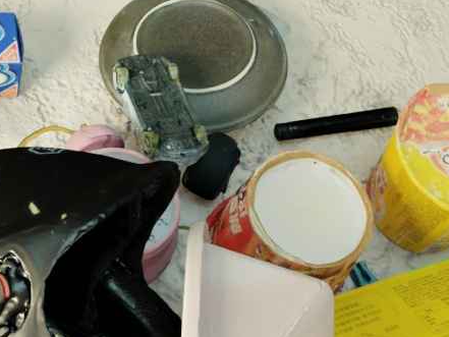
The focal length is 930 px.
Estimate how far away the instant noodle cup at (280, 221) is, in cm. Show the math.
Edges: (217, 205), (358, 260)
Real span parallel to the image plane ≈ 12.9 cm
Apparent span = √((358 − 217)² + (260 − 205)²) = 151 px
Depth = focal length × real span ÷ apparent span = 930 × 12.9 ÷ 151 = 79.5 cm
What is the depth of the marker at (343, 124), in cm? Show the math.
Edges: (273, 133), (398, 115)
Real span parallel to the image plane ≈ 12.4 cm
Apparent span = √((398 − 273)² + (133 − 115)²) = 126 px
Depth = focal length × real span ÷ apparent span = 930 × 12.4 ÷ 126 = 91.5 cm
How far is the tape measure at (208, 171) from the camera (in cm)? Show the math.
Edges: (228, 135), (197, 196)
Real span parallel to the image plane ≈ 6.1 cm
Apparent span = √((228 − 197)² + (196 − 135)²) = 68 px
Depth = focal length × real span ÷ apparent span = 930 × 6.1 ÷ 68 = 83.4 cm
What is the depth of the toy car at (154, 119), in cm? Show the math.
Edges: (131, 55), (184, 170)
Real span parallel to the image plane ≈ 10.8 cm
Apparent span = √((184 − 131)² + (170 − 55)²) = 127 px
Depth = focal length × real span ÷ apparent span = 930 × 10.8 ÷ 127 = 79.1 cm
